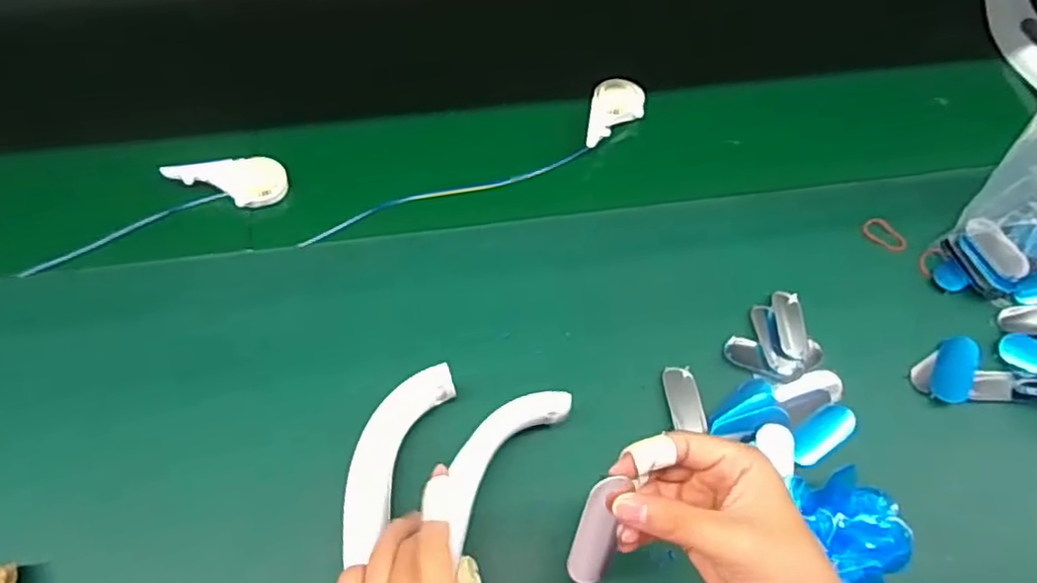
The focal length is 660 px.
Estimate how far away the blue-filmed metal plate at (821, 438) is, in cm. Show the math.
Edges: (794, 458), (854, 413)
Real span: about 5.3 cm
Span in the image = sqrt((854 - 794)^2 + (458 - 413)^2) = 75 px
Distance from the camera = focal length * real span / span in the image = 660 * 5.3 / 75 = 46.6 cm
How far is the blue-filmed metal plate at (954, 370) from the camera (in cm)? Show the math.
Edges: (964, 336), (948, 404)
Real span: about 5.2 cm
Span in the image = sqrt((964 - 948)^2 + (404 - 336)^2) = 70 px
Distance from the camera = focal length * real span / span in the image = 660 * 5.2 / 70 = 49.0 cm
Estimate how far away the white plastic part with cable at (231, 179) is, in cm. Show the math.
Edges: (164, 177), (284, 166)
Real span: about 10.0 cm
Span in the image = sqrt((284 - 164)^2 + (177 - 166)^2) = 121 px
Distance from the camera = focal length * real span / span in the image = 660 * 10.0 / 121 = 54.5 cm
